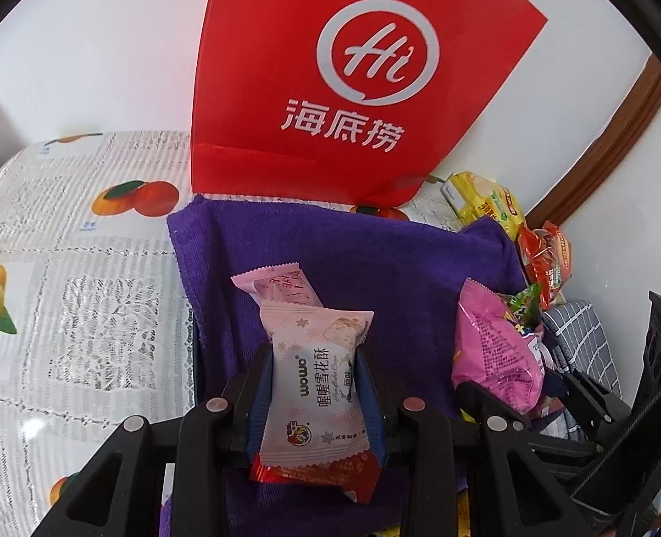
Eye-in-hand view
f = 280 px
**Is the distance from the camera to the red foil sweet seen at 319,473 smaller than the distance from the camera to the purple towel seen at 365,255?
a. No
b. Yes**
b. Yes

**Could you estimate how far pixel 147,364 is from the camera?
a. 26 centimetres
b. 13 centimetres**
b. 13 centimetres

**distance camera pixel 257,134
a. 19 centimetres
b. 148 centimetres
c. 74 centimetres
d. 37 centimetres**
a. 19 centimetres

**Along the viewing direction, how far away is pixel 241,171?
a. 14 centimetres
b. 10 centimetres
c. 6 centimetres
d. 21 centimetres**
d. 21 centimetres

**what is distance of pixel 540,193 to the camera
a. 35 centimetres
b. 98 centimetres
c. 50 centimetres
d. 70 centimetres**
c. 50 centimetres

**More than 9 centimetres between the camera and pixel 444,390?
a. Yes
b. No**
a. Yes

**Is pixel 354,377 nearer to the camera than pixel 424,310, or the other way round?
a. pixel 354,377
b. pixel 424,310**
a. pixel 354,377

